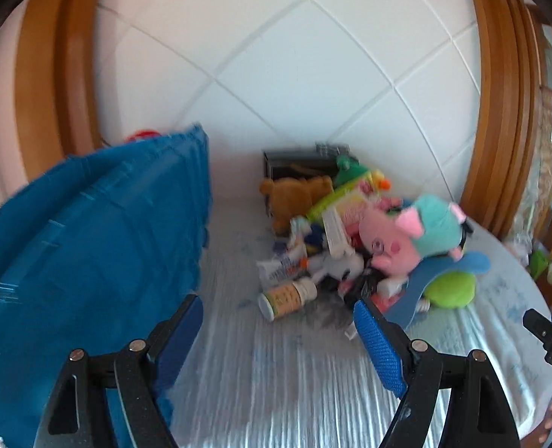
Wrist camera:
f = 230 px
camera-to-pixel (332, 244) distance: 370 mm.
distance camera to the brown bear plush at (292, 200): 532 mm.
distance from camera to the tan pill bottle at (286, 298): 370 mm.
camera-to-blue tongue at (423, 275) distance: 340 mm.
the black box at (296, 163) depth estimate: 614 mm.
